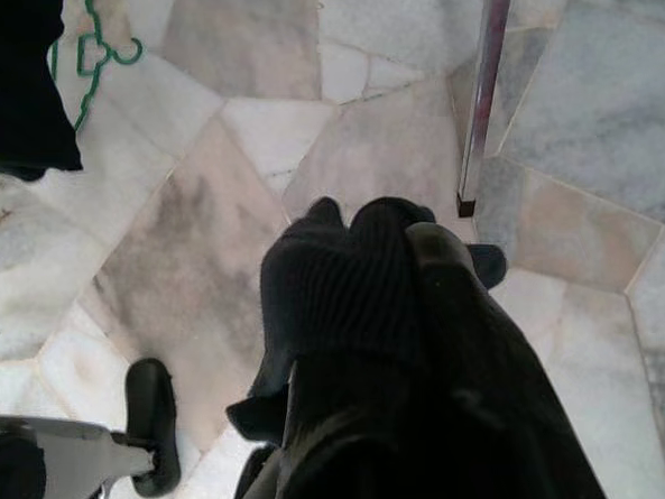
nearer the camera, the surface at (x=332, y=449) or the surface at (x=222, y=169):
The surface at (x=332, y=449).
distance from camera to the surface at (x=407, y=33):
691 mm.
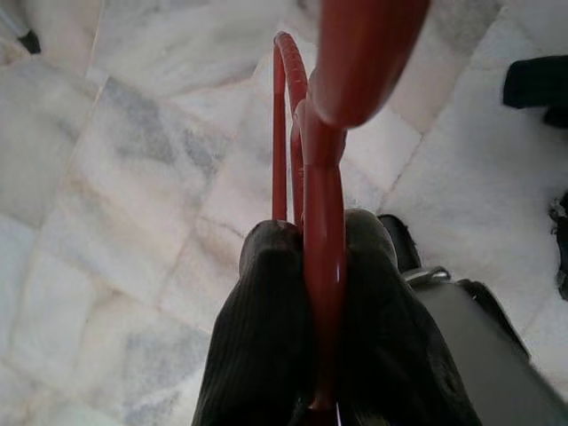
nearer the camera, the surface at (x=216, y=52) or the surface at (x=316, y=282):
The surface at (x=316, y=282).
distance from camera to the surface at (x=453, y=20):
581 mm.
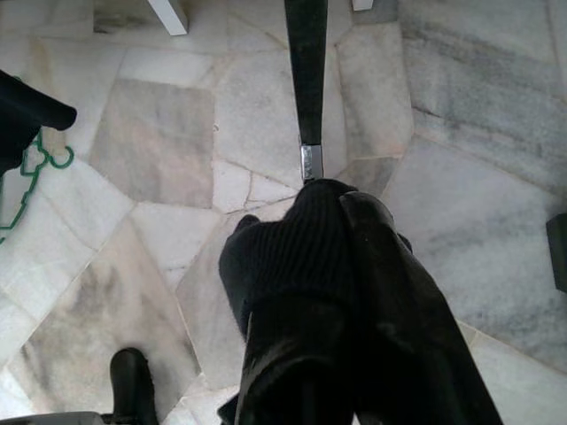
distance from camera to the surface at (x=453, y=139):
667 mm.
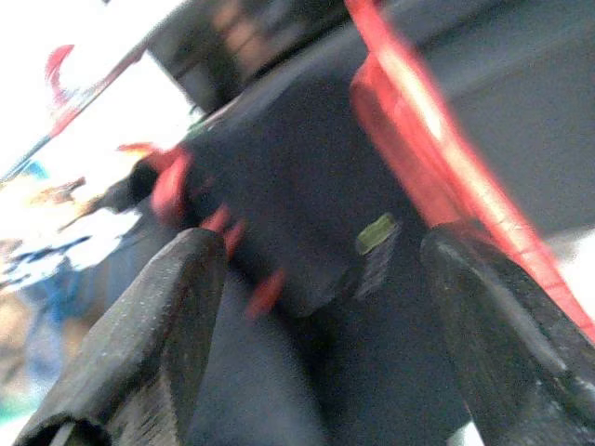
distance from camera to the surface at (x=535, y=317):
61 mm.
